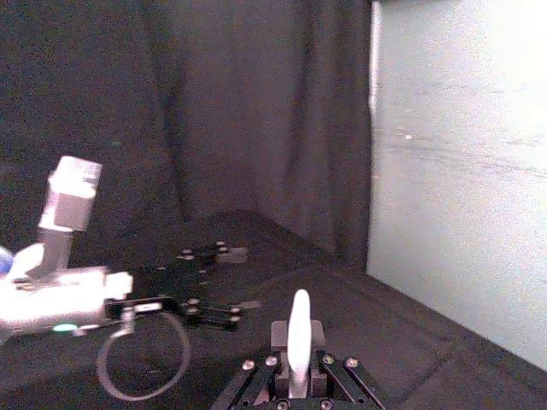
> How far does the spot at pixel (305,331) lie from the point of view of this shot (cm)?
Depth: 13.9cm.
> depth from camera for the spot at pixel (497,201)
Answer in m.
Somewhere near 0.645m.
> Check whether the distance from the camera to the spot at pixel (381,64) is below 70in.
Yes
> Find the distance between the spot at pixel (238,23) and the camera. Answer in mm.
It's about 705mm away.
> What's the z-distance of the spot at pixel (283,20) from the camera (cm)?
It's about 72.4cm away.
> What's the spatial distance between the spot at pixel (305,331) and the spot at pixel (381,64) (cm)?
Straight line: 78.8cm.
